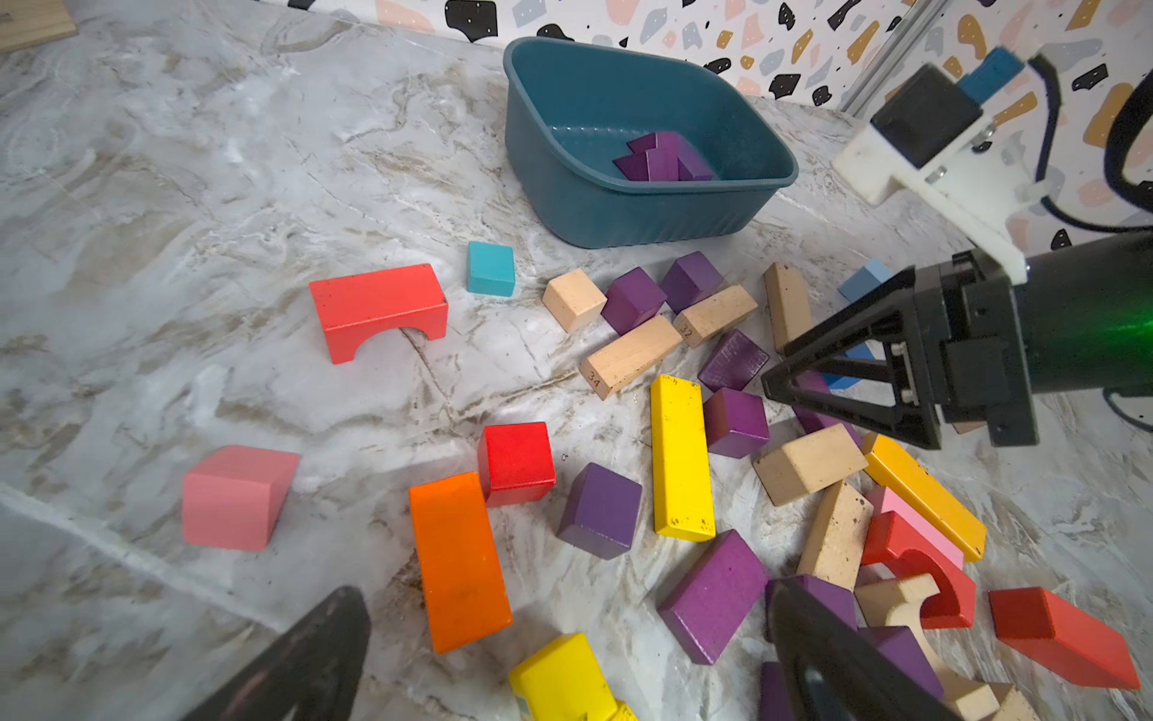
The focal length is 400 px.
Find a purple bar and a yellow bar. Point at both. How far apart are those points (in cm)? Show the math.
Purple bar: pixel (706, 609), depth ≈ 19.2 cm
Yellow bar: pixel (682, 484), depth ≈ 21.8 cm
Difference in the image plane ≈ 4.9 cm
Depth difference = 21.8 - 19.2 = 2.6 cm
Total distance = √(difference in the image plane² + depth difference²) = √(4.9² + 2.6²) = 5.5 cm
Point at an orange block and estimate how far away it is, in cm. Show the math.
Location: (466, 599)
Edge pixels: (422, 571), (496, 553)
Size in the image = √((496 - 422)² + (571 - 553)²) = 76 px
Actual size ≈ 2.8 cm
Distance = focal length · actual size / size in the image = 400 · 2.8 / 76 = 14.7 cm
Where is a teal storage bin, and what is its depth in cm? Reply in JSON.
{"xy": [590, 96], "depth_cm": 36.3}
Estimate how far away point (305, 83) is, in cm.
29.9
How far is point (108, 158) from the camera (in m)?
0.22
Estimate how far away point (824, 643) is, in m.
0.08
